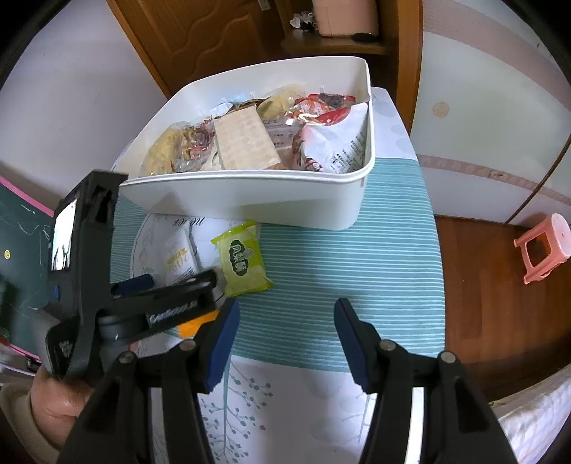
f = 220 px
- Distance between the white bin at pixel [249, 196] and pixel [249, 280] please
Answer in m.
- 0.072 metres
- So how far away from us is the teal striped runner at pixel [357, 257] in this picture? Answer in m.
- 0.189 metres
